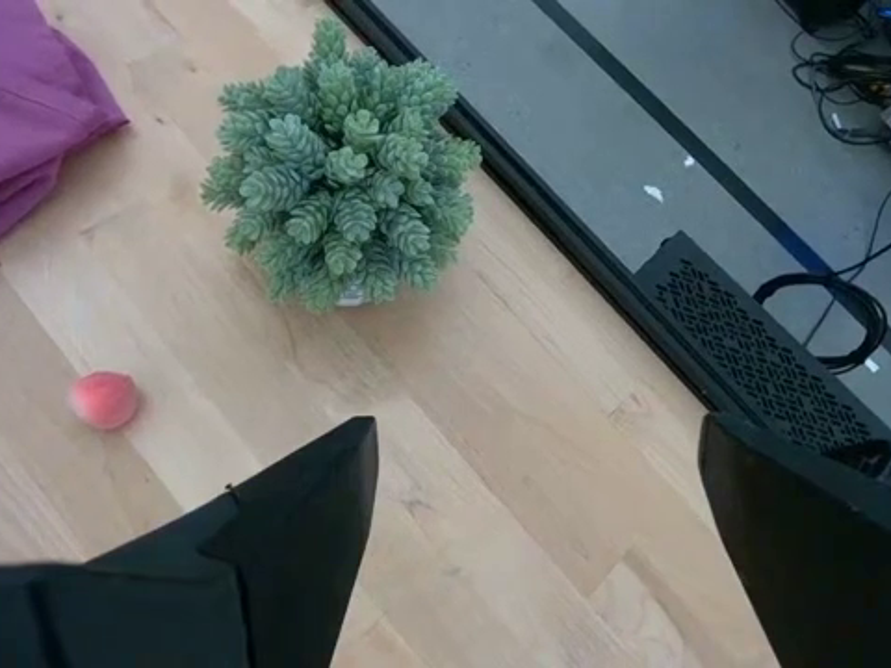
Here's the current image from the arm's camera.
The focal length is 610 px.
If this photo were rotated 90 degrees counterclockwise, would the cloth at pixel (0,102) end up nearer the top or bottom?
bottom
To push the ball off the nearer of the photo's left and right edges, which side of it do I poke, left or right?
right
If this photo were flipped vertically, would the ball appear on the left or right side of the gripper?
left
